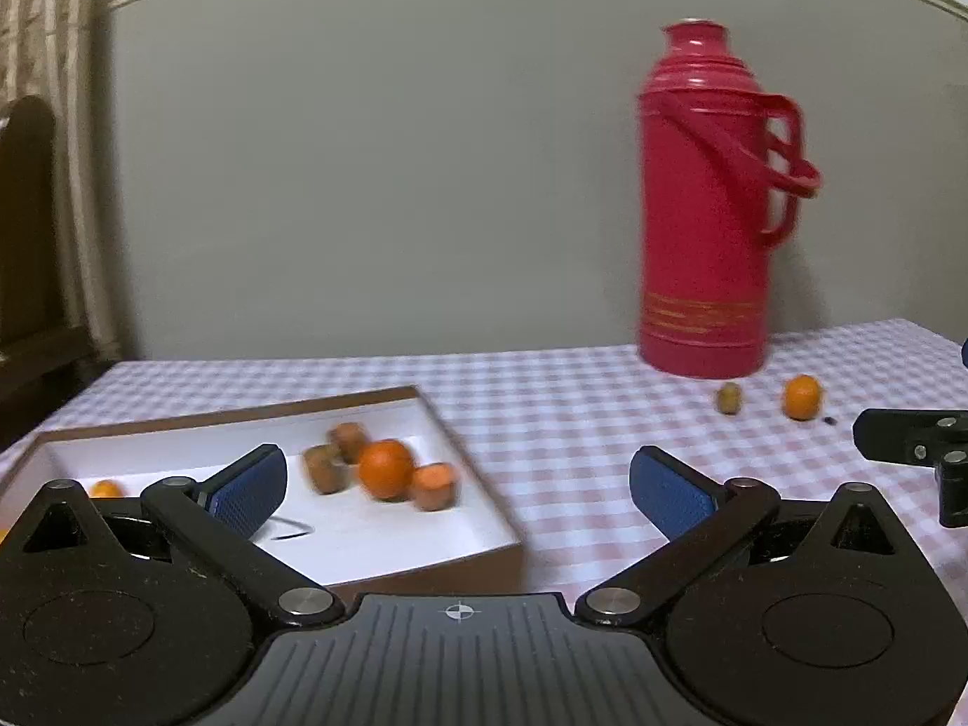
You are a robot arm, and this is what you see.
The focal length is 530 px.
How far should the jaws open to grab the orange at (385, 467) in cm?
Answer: I'd say 3.7 centimeters.
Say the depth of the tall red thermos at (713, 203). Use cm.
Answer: Maybe 44.8 centimeters.
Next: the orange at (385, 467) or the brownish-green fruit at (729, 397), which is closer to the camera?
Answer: The orange.
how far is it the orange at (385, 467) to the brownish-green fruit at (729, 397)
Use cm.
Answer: Approximately 29.3 centimeters.
